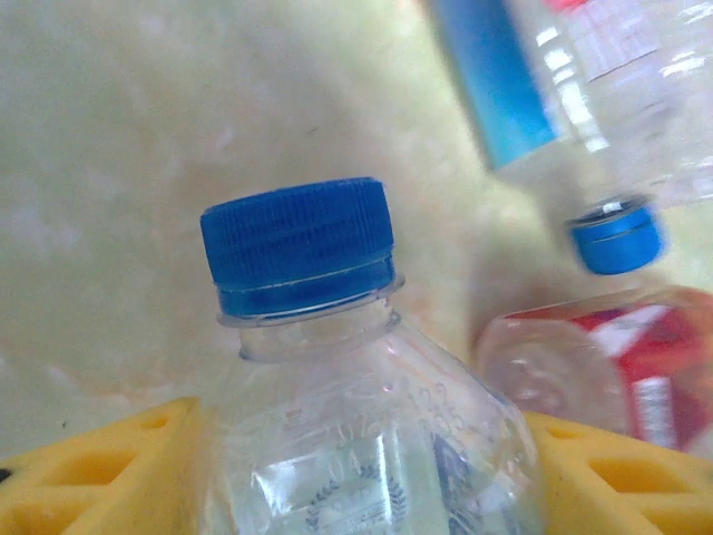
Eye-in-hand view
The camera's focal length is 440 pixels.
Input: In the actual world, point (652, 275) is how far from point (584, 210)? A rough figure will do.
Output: 4 in
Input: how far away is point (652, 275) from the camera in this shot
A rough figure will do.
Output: 9 in
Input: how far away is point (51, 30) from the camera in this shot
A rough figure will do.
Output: 4 in
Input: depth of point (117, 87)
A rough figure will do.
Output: 5 in
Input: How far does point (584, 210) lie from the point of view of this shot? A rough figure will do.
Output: 7 in
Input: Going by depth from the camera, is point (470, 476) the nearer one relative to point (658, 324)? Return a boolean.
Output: true
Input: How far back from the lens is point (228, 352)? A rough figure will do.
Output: 5 in
